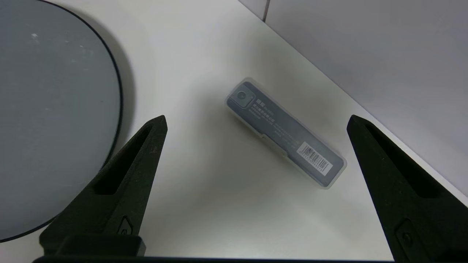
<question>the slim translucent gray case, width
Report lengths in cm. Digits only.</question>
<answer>3.4</answer>
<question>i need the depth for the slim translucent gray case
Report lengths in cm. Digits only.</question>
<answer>21.6</answer>
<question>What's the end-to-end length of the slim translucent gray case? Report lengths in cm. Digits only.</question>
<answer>12.3</answer>
